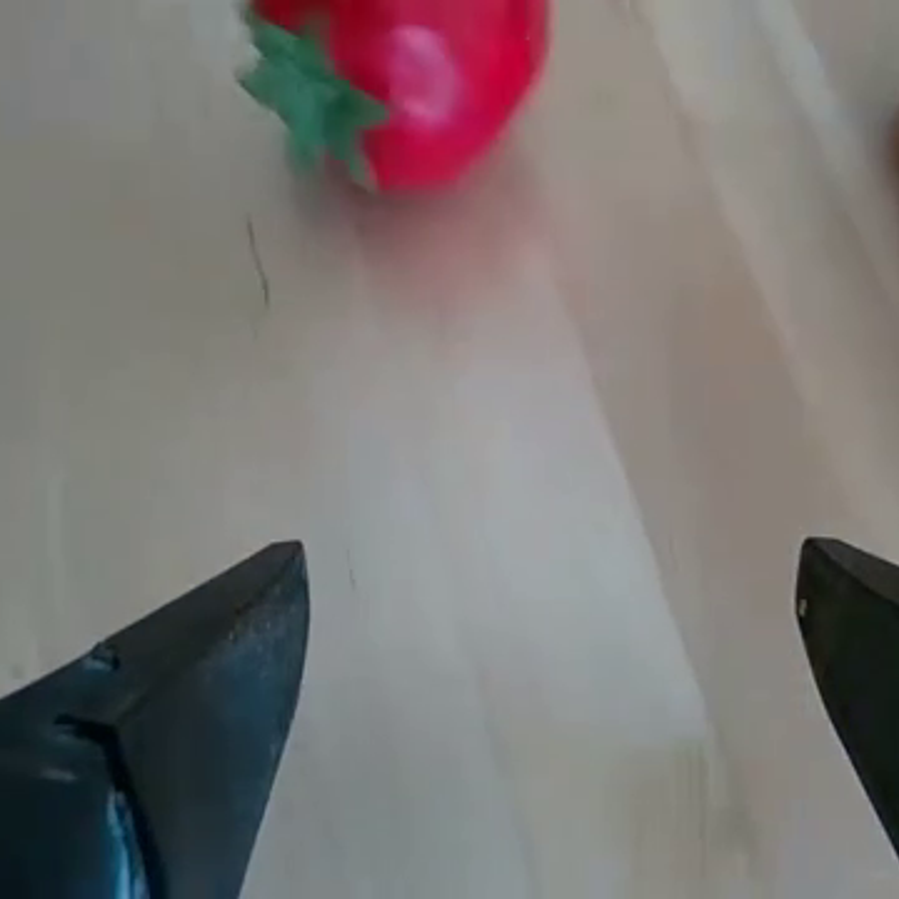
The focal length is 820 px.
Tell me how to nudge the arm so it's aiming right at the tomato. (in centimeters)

left by 2.7 centimeters, up by 6.9 centimeters

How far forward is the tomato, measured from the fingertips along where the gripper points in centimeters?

9.5 centimeters

